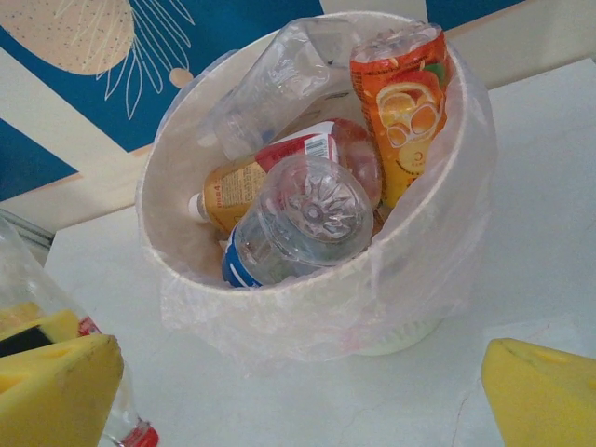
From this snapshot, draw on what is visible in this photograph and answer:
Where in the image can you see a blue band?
(240, 268)

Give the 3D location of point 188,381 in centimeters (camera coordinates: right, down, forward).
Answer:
(-15.9, 23.4, 54.0)

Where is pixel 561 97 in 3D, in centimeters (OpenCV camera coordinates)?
(38.0, -18.1, 52.0)

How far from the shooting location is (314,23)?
31.4 centimetres

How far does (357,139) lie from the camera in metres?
0.262

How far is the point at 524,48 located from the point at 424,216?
1.594ft

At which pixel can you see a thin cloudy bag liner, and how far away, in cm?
(424, 269), 21.3 cm

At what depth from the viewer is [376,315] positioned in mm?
211

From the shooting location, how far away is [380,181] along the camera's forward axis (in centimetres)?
28.8

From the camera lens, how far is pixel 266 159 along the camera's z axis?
0.928ft

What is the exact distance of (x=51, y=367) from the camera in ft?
0.238

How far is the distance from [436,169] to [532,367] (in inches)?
5.57

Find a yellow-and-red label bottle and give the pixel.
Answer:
(270, 172)

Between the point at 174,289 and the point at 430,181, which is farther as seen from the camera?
the point at 174,289

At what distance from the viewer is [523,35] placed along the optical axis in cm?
50.6

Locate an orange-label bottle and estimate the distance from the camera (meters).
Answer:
[406, 103], 0.239 meters

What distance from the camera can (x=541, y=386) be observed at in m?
0.073

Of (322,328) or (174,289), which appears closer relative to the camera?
(322,328)

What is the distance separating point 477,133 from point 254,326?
173 millimetres

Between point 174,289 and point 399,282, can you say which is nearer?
point 399,282

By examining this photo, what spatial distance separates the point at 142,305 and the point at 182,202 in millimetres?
388
